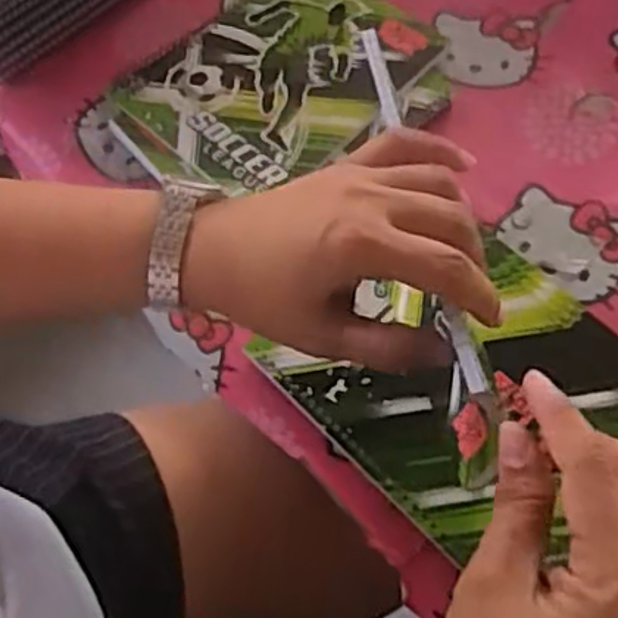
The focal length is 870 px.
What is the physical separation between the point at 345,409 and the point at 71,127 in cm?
29.1

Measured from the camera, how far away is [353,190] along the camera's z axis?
36.7 centimetres

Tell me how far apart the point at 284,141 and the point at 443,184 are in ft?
0.71

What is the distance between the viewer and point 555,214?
56.7cm

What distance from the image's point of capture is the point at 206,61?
0.61 m

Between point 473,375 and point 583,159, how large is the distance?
0.27 meters

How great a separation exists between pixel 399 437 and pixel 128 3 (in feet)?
1.32

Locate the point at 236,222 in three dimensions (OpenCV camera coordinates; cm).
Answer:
(-3.3, -3.9, 38.0)

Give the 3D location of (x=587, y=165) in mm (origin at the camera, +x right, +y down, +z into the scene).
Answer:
(182, -97, 578)

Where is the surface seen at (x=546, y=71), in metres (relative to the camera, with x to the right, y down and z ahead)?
(0.168, -0.171, 0.614)

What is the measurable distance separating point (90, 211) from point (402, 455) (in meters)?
0.22

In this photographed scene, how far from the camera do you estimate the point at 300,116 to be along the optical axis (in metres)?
0.59

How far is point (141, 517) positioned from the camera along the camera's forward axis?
1.655ft

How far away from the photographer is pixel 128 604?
0.48 meters

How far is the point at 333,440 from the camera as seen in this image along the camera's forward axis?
501 mm

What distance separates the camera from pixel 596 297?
0.55m

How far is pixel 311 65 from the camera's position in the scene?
606mm
